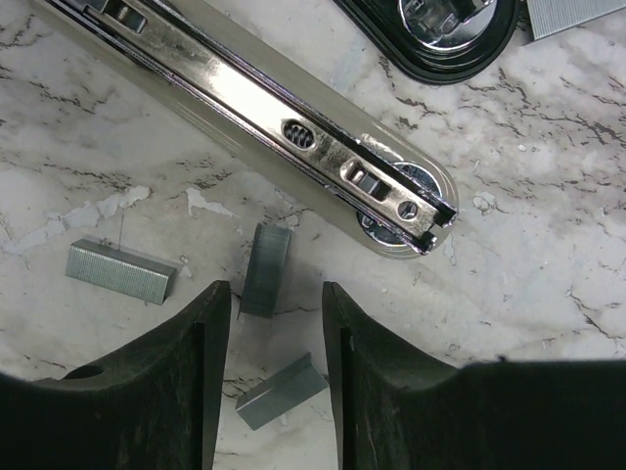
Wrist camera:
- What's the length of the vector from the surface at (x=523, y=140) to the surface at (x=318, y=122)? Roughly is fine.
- 8 centimetres
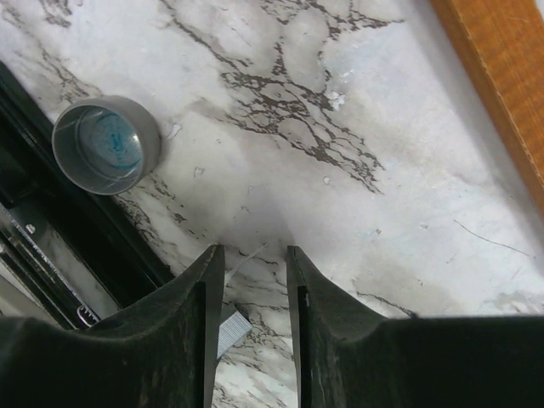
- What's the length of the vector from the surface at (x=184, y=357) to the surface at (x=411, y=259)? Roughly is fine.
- 11 centimetres
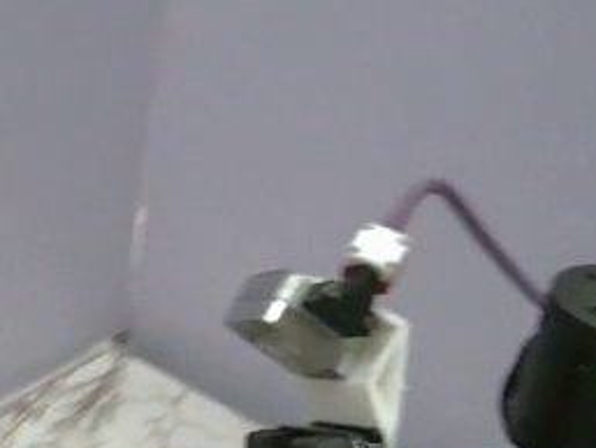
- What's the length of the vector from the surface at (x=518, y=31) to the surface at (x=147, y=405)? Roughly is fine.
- 47 centimetres
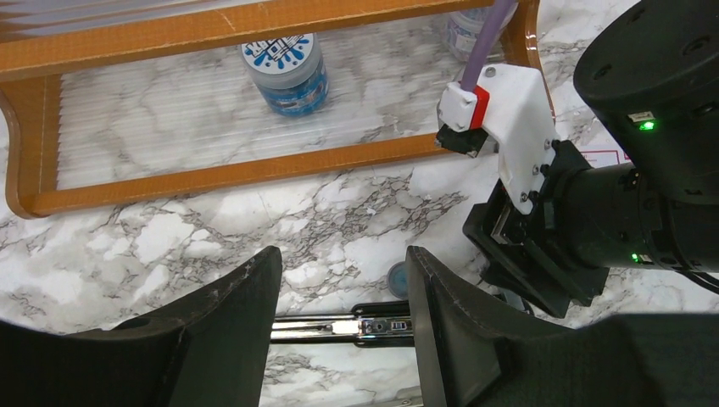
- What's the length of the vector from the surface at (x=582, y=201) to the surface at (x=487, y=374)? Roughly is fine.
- 17 centimetres
